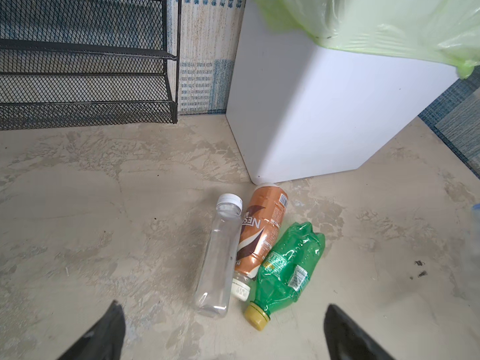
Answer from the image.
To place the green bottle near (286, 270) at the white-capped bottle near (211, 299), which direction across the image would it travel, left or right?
Left
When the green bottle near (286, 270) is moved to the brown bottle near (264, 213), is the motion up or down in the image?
Up
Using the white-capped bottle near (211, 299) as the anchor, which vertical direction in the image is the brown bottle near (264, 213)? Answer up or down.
Up
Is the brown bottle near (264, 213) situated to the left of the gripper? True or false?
False
